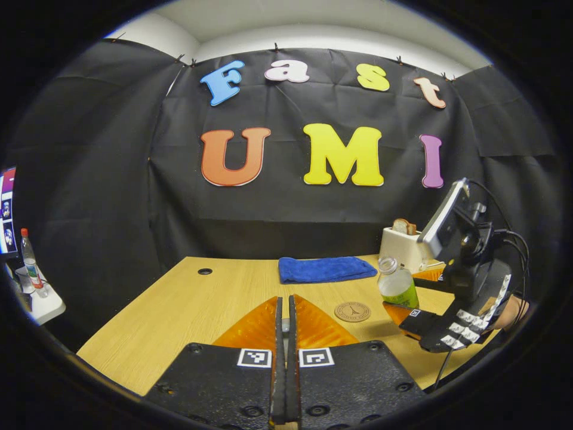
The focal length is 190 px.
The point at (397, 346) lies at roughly 0.231 m from the camera.
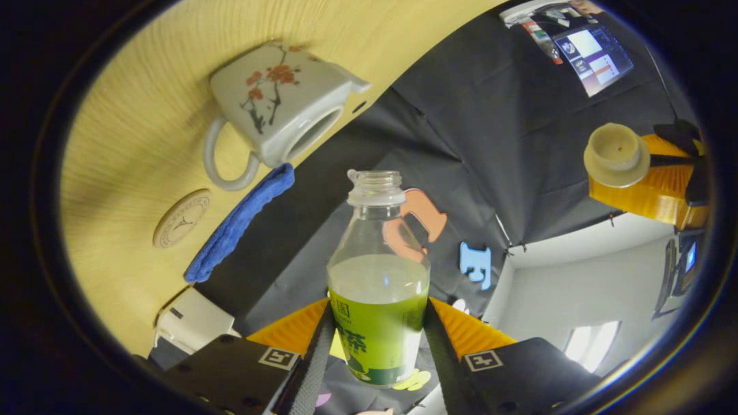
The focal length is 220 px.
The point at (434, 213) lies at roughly 1.080 m from the camera.
